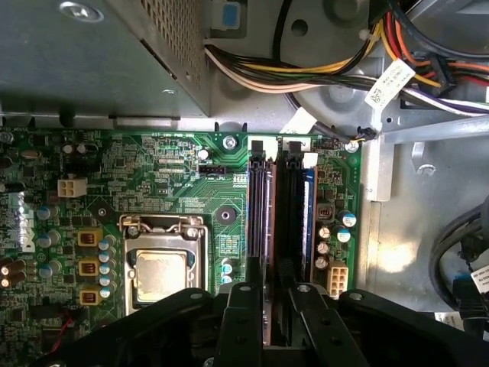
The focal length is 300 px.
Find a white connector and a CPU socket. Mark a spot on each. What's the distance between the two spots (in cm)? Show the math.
White connector: pixel (73, 187), depth ~ 16.9 cm
CPU socket: pixel (165, 246), depth ~ 18.0 cm
Difference in the image plane ~ 6.0 cm
Depth difference = 18.0 - 16.9 = 1.1 cm
Total distance = sqrt(difference in the image plane**2 + depth difference**2) = sqrt(6.0**2 + 1.1**2) = 6.1 cm
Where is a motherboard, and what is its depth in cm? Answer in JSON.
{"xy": [121, 219], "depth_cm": 17.9}
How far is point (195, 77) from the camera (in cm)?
13.0
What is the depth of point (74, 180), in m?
0.17
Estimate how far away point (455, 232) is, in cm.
19.4
